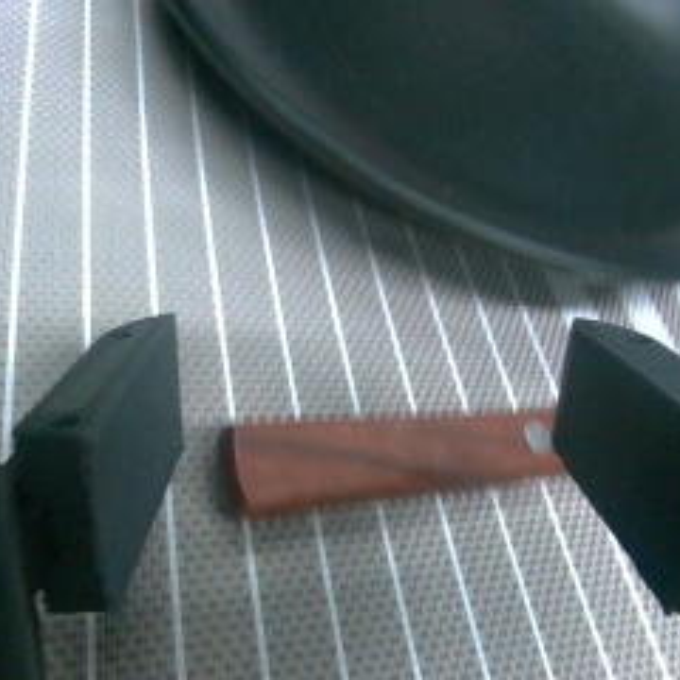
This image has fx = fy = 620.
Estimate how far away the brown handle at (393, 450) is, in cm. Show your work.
True span ≈ 1.3 cm
Endpoints: (391, 420), (398, 494)
Apparent span = √((398 - 391)² + (494 - 420)²) = 74 px
Depth = focal length · true span / apparent span = 620 · 1.3 / 74 = 10.9 cm
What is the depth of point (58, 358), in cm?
11.2
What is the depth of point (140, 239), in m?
0.131
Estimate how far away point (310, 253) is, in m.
0.144
